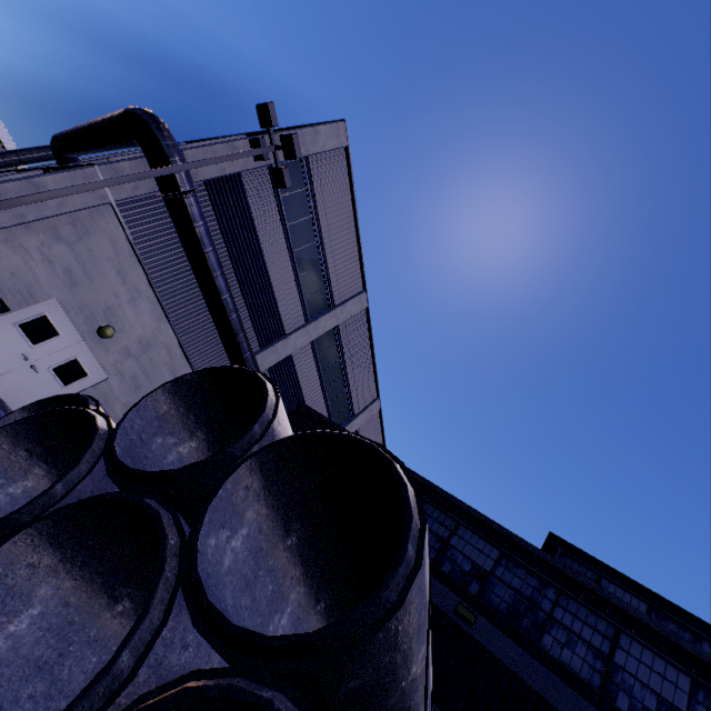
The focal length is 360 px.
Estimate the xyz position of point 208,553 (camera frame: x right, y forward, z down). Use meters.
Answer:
(-1.28, 3.08, 1.72)

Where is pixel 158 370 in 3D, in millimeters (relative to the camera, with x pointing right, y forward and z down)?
(-7272, 13109, 553)

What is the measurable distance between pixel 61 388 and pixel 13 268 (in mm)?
3774

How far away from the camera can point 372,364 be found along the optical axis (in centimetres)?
2294

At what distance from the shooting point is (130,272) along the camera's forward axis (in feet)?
37.7

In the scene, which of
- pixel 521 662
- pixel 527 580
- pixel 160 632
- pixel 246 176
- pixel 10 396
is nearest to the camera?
pixel 160 632

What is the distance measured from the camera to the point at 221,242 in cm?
1334

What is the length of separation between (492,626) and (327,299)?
14452 millimetres

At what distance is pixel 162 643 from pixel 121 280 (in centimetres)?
1162

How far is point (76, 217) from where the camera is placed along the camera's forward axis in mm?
10086

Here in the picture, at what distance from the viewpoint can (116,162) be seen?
10203 millimetres

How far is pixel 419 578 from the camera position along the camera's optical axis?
270 cm

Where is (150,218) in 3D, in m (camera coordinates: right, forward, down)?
(-6.59, 11.42, -4.41)

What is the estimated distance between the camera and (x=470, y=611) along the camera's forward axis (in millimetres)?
8195

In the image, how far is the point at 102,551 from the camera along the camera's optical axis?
12.5 ft

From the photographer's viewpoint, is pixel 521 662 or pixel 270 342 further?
pixel 270 342

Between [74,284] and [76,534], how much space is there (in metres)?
9.71

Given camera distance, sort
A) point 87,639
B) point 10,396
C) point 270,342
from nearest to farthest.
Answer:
point 87,639, point 10,396, point 270,342

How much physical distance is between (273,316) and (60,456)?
452 inches

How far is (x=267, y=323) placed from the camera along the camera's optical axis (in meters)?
16.0

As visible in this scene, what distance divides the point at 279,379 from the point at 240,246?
660 cm

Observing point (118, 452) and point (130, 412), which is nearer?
point (118, 452)

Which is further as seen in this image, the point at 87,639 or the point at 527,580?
the point at 527,580
